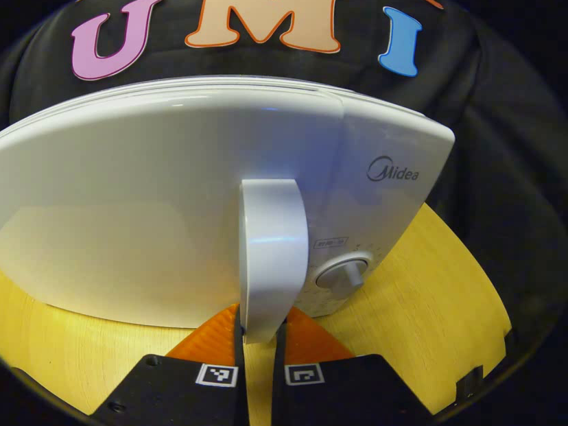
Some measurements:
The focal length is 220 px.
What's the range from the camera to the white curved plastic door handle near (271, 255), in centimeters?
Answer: About 6.2 centimeters.
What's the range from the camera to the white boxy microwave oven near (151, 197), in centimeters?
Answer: About 7.2 centimeters.
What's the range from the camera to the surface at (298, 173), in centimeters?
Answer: About 7.8 centimeters.
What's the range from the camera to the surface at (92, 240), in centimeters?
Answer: About 8.0 centimeters.
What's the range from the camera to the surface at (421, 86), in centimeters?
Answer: About 40.6 centimeters.
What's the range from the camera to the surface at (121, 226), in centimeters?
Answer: About 7.8 centimeters.
